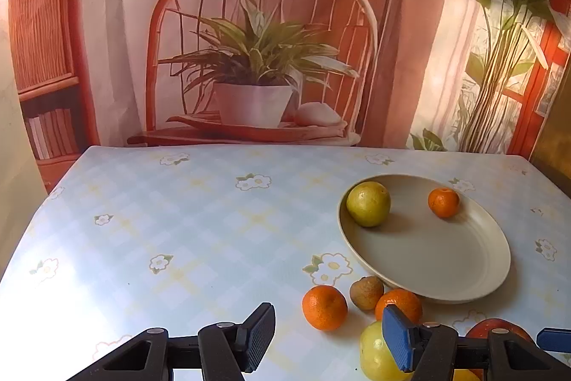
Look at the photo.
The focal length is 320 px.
Prompt: Which one's further back, the brown fruit at column 365, row 292 or the plate at column 457, row 259?
Response: plate

Prompt: open gripper how much for the orange at column 324, row 305 (centimeters)? Digits only.
Response: 3.5

Prompt: depth of the orange at column 324, row 305
(in centimeters) Digits only.
Response: 23.0

Prompt: What's the minimum gripper opening that fits around the yellow-green round fruit at column 367, row 203 (centimeters)? Digits only.
Response: 4.6

Prompt: I want to know how far the yellow-green round fruit at column 367, row 203 is from the camera. (in centimeters) Digits only.
Response: 32.0

Prompt: how far is it the yellow-green round fruit at column 367, row 203 to the orange at column 324, row 305
(in centimeters) Digits only.
Response: 12.9

